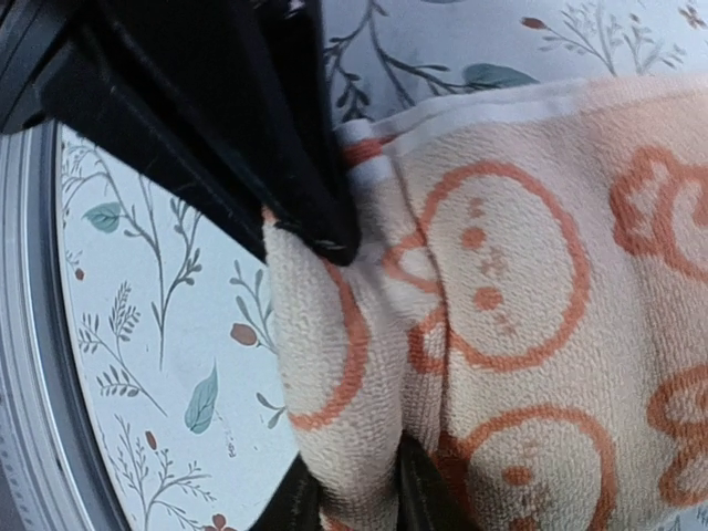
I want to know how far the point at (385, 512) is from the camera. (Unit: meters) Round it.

0.08 meters

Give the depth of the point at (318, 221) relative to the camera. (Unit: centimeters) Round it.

8 centimeters

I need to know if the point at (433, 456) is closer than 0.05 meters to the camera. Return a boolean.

false

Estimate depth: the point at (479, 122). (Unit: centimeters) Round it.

10 centimeters

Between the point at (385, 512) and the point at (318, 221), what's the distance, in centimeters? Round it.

7 centimeters

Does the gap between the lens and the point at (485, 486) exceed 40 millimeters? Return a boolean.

true

